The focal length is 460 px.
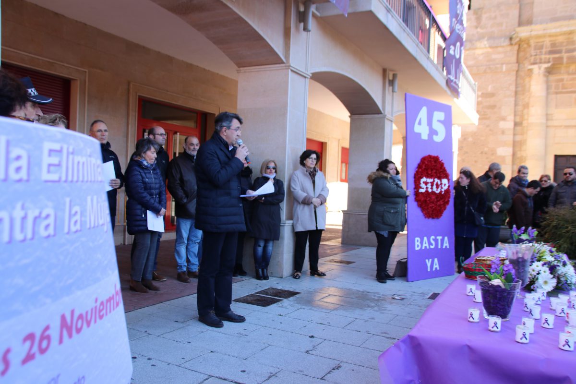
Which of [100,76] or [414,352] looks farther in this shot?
[100,76]

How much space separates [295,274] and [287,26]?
11.7 ft

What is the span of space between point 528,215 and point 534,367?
7350 mm

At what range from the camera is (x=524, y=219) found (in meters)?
8.29

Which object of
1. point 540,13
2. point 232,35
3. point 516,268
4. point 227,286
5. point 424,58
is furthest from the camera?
point 540,13

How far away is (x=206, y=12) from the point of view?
561cm

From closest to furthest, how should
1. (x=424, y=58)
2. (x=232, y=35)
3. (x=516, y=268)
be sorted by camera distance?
(x=516, y=268), (x=232, y=35), (x=424, y=58)

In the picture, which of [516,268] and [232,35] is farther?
[232,35]

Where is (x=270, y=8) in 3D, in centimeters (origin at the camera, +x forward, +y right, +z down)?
(633, -24, -251)

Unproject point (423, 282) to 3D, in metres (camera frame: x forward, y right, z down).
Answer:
(6.62, 1.94, 1.29)

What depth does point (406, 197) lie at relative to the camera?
6.46m

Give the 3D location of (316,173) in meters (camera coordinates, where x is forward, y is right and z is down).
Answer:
(6.72, 0.41, -0.28)

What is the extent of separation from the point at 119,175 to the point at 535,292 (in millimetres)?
4530

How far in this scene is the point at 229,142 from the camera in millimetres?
4297

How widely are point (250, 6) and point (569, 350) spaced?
5.26 metres

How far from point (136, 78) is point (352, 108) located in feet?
15.3

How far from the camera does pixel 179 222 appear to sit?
6.07 meters

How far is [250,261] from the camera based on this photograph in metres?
6.57

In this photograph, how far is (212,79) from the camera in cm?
1059

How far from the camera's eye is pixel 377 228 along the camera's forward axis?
21.2 feet

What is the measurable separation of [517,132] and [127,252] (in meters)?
17.1

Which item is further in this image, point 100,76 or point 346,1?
point 100,76

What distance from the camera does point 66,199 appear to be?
1.04 metres
